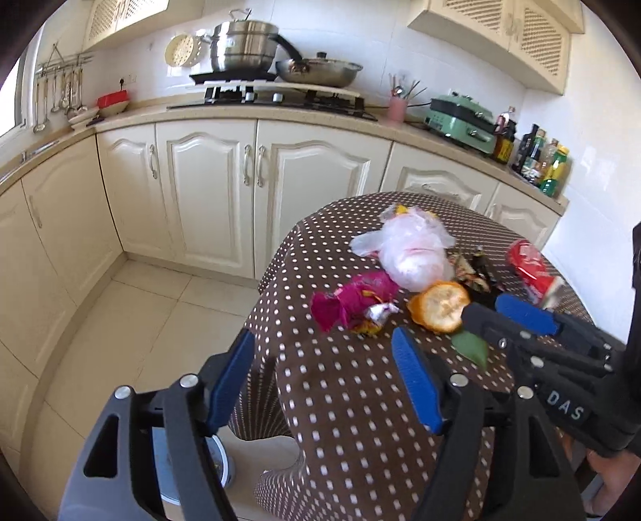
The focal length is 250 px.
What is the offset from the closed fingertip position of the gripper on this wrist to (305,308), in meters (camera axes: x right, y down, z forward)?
(-0.013, -0.002, 0.064)

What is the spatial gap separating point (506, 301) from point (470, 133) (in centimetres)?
81.0

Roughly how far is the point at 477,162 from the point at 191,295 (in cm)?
125.8

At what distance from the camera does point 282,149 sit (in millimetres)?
682

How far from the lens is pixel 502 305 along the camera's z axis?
0.480ft

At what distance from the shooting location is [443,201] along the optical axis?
0.438m

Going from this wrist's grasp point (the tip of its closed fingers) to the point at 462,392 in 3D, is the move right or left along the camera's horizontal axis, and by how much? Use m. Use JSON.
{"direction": "right", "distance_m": 0.047}

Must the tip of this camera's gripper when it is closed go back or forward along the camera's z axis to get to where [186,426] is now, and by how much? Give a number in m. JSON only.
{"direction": "back", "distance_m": 0.080}

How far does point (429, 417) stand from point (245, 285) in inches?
44.12

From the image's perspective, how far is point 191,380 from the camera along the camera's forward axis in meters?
0.071

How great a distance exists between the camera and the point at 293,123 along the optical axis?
62.6 cm

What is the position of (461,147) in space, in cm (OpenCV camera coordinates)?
(50.2, -43.4, 71.2)

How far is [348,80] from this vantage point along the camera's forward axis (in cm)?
72.8

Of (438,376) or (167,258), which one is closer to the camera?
(438,376)

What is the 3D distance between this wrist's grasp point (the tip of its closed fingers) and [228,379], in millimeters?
62

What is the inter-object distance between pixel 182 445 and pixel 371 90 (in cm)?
129.1

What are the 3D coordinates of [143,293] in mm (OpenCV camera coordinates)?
(-873, 124, 964)

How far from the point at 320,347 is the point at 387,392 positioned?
0.057m

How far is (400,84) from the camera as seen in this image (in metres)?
0.896

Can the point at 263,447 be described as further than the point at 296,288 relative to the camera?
Yes

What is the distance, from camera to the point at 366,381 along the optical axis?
15.3 cm

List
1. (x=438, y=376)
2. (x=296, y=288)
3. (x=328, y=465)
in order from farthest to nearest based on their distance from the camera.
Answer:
(x=296, y=288), (x=328, y=465), (x=438, y=376)

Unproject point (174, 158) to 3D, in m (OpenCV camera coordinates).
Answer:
(-0.533, -0.392, 0.709)

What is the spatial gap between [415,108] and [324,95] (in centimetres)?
47.9

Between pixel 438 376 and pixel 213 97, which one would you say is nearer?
pixel 438 376

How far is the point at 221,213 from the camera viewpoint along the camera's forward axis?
0.853 m

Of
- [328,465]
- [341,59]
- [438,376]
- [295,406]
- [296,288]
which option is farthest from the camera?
[341,59]
